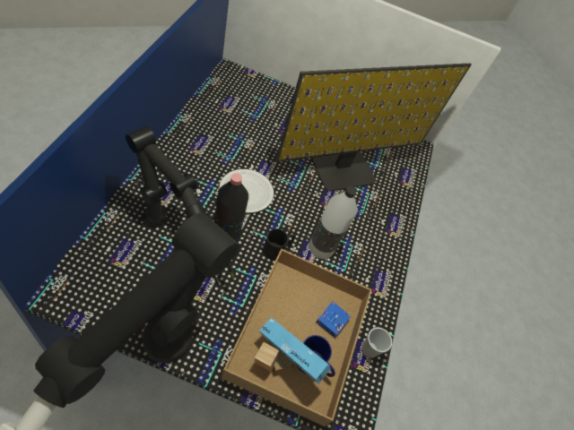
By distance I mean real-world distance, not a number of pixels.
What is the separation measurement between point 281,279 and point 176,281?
498mm

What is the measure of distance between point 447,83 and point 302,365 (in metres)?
1.01

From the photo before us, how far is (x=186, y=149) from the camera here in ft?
5.32

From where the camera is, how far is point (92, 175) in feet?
4.16

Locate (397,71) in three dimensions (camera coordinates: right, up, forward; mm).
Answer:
(333, 433, 1355)

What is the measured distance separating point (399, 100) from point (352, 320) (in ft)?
2.37

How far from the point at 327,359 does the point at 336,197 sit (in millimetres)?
447

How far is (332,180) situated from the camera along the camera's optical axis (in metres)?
1.67

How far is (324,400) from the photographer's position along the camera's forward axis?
121.3 cm

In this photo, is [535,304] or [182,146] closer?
[182,146]

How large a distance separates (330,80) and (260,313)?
2.313ft

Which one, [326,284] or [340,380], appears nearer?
[340,380]

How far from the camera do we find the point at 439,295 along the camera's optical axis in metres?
2.32

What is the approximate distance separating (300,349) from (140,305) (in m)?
0.43

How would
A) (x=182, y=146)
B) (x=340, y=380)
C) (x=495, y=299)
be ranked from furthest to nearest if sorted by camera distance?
(x=495, y=299)
(x=182, y=146)
(x=340, y=380)

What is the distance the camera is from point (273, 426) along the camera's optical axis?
1.80m

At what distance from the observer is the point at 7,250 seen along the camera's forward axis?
40.41 inches

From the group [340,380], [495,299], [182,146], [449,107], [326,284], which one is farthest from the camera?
[495,299]

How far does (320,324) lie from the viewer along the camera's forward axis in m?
1.33

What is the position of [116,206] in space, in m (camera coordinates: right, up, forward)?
(-0.541, 0.027, 1.426)

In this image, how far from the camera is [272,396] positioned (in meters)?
1.15

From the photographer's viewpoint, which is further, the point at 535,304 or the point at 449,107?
the point at 535,304

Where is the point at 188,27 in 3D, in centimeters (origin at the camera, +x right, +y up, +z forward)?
(-32.5, 62.1, 148.9)
